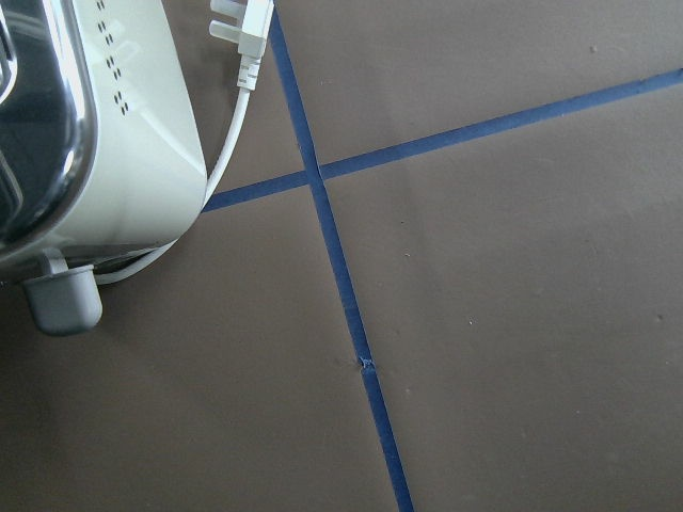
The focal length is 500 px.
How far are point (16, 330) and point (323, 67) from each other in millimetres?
271

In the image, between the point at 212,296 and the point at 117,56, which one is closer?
the point at 117,56

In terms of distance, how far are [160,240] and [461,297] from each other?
19.7 cm

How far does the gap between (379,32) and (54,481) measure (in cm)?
37.5

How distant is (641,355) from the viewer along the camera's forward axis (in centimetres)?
34.5

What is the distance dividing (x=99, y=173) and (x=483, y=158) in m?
0.250

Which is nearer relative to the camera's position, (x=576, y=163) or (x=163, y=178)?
(x=163, y=178)

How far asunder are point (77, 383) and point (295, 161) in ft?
0.688

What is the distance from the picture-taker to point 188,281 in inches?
13.17

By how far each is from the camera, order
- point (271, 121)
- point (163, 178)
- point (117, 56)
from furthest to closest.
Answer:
1. point (271, 121)
2. point (163, 178)
3. point (117, 56)

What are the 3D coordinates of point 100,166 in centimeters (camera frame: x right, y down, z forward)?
(-8.0, -3.1, 16.6)

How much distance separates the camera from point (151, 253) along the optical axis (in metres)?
0.327

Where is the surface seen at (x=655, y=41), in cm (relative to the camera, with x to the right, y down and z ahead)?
(21.5, -15.0, 33.9)

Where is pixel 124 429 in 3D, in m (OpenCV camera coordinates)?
(-0.148, 0.116, 0.336)

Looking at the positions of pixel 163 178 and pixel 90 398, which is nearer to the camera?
pixel 163 178

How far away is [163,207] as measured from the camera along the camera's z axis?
244mm

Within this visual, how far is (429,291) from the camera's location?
0.340 m

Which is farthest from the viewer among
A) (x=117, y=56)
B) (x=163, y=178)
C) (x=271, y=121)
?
(x=271, y=121)

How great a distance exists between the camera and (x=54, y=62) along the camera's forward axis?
152 mm

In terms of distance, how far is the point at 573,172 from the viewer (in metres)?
0.340

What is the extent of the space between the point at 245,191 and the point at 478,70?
17.7 cm

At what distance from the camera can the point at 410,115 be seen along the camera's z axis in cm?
33.5

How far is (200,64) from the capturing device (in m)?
0.329
